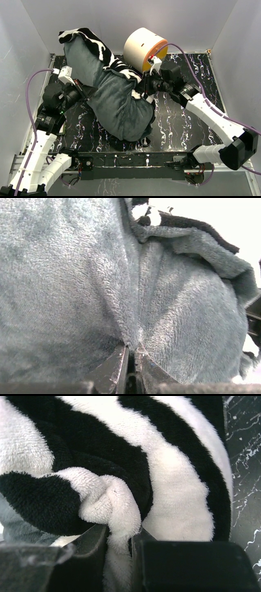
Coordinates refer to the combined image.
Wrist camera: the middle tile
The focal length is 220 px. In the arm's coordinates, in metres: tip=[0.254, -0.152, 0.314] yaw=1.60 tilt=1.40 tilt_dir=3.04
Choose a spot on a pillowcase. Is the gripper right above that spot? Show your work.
Pillowcase: pixel (52, 285)
Where the gripper would land: (131, 342)
Error right in the picture ≈ -0.059 m
Error up in the picture ≈ 0.020 m
Picture right, in the arm's axes = (cos(yaw), sin(yaw)) = (cos(1.60), sin(1.60)) = (-0.029, 1.000)
Picture up, in the arm's axes = (-sin(yaw), cos(yaw)) = (-1.000, -0.029)
Move = error right × picture right + error up × picture up = -0.059 × (-0.029, 1.000) + 0.020 × (-1.000, -0.029) = (-0.018, -0.060) m
New position = tip + move = (0.254, -0.152) + (-0.018, -0.060) = (0.236, -0.212) m
Distance to move = √((-0.018)² + (-0.060)²) = 0.063 m
Lined up (within 0.02 m)? 0.063 ≥ 0.02, so no
